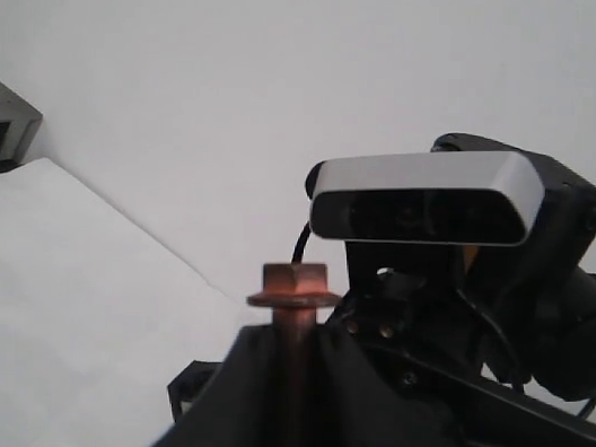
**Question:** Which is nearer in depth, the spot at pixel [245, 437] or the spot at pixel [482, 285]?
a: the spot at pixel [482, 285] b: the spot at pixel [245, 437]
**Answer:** b

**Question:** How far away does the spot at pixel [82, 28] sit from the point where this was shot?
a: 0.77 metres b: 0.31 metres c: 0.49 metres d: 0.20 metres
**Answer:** a

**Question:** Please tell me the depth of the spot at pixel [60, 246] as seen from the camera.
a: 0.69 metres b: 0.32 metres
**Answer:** a

